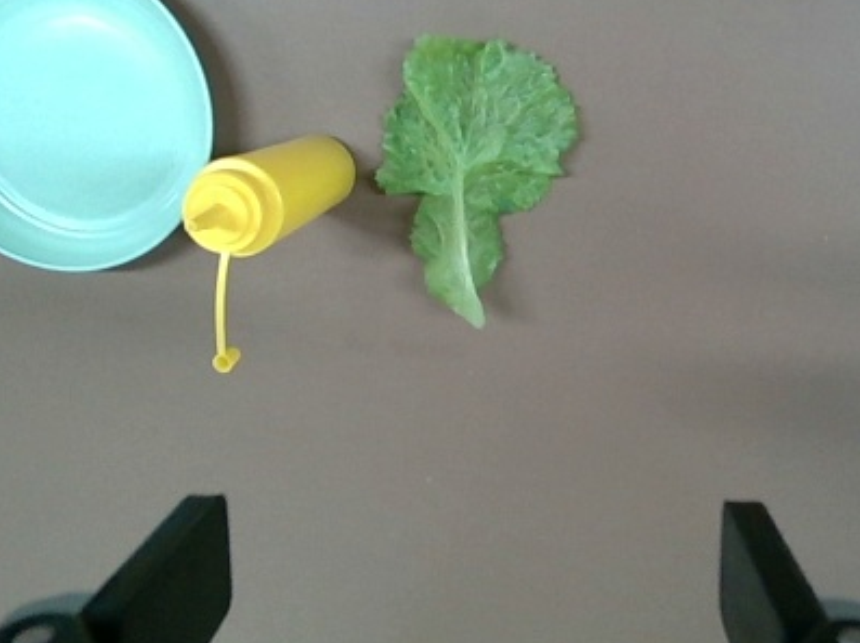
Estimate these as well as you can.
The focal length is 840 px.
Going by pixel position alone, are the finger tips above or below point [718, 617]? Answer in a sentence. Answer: In the frame, the finger tips are above point [718, 617].
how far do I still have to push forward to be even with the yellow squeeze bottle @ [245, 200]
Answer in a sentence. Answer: The along-axis distance from the fingertips to the yellow squeeze bottle @ [245, 200] works out to 8.9 inches.
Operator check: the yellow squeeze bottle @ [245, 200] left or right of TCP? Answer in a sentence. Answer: Relative to my fingers, the yellow squeeze bottle @ [245, 200] is on my left.
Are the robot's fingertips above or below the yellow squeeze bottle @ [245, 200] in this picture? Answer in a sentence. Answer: In the picture, the robot's fingertips are below the yellow squeeze bottle @ [245, 200].
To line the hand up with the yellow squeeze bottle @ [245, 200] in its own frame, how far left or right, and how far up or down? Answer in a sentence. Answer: It's 4.8 inches to the left and 1.6 inches up in the gripper's frame.
